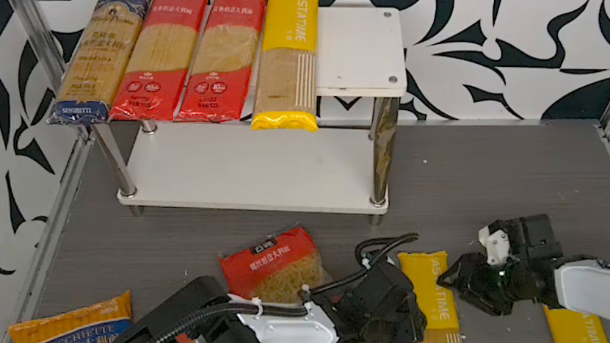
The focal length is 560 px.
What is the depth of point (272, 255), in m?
0.97
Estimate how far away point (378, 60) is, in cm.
83.9
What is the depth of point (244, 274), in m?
0.96
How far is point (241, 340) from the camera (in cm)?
49.6
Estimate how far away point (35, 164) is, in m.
1.10
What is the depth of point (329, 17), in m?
0.91
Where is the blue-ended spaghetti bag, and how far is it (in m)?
(97, 62), 0.801 m
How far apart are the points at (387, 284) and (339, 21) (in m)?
0.44
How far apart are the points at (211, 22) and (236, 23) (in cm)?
4.1
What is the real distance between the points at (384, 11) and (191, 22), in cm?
31.2
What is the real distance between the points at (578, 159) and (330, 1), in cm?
63.5
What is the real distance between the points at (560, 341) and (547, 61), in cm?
58.4
